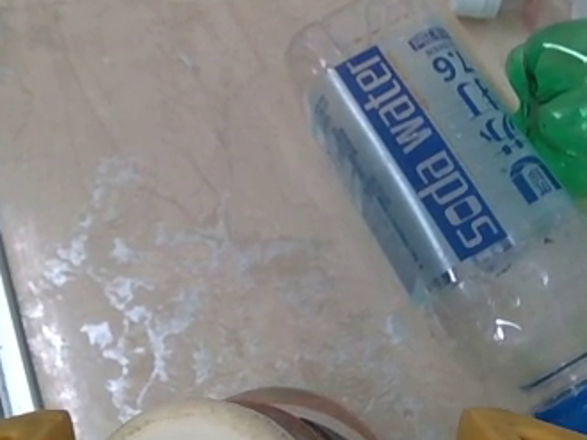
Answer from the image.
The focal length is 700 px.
Q: Need the camera-distance difference: the spot at column 536, row 287 minus the spot at column 573, row 439. No need to be exact.
A: 128 millimeters
Q: Please estimate how far the spot at column 164, row 389 lies from the spot at column 356, row 398. No need to be exact.
A: 69 millimeters
Q: How far is it from the spot at column 194, row 260 over to the spot at column 536, row 287? No need to be exact.
A: 125 millimeters
Q: Estimate how far from the lens the spot at column 356, row 398 is. No need to be exact.
A: 249 millimeters
Q: Find the real distance, not the image one, between the spot at column 573, row 439 and the spot at column 541, row 9. No need to be exact.
A: 234 millimeters
Q: Give me the depth of the spot at column 194, row 260. No need to be exact.
A: 270 millimeters
